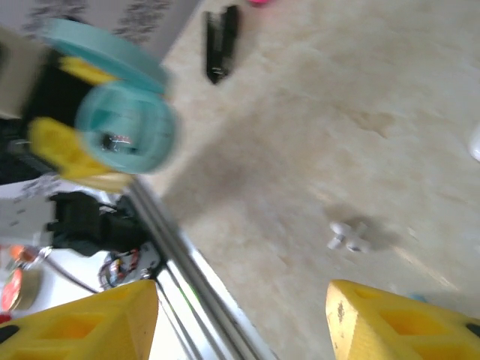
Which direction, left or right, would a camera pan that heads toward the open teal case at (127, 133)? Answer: left
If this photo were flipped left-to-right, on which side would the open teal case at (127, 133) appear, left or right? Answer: right
